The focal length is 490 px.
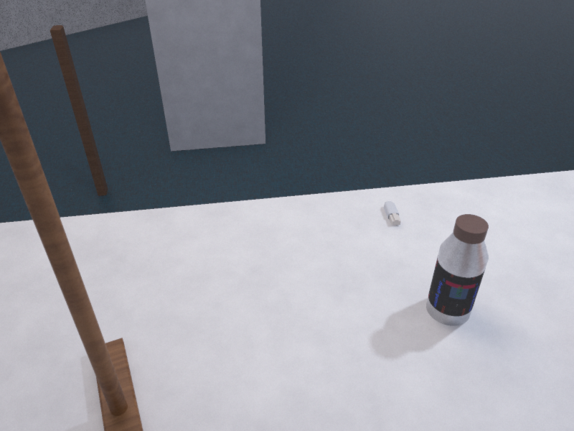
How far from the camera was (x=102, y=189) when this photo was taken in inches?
72.62

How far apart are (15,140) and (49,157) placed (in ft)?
6.70

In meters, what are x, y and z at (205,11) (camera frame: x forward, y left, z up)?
(1.807, 0.301, 0.755)

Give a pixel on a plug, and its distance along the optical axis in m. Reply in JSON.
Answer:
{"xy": [392, 212], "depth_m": 0.658}

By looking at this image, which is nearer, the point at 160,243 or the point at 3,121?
the point at 3,121

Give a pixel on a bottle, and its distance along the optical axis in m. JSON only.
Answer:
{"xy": [458, 271], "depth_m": 0.473}

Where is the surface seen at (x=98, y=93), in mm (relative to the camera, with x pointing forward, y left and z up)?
(2636, 1017, 656)

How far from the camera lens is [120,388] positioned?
1.361 ft

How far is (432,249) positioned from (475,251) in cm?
15.2

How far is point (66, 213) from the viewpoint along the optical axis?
5.827ft

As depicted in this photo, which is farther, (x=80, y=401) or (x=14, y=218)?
(x=14, y=218)

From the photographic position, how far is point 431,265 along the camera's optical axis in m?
0.59

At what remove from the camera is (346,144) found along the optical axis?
7.140 feet

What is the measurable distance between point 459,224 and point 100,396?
36.7 centimetres

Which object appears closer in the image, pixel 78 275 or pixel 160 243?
pixel 78 275

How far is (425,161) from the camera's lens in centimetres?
204.9

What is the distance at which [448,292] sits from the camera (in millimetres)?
494

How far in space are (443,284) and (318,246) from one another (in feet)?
0.58

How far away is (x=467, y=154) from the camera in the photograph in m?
2.09
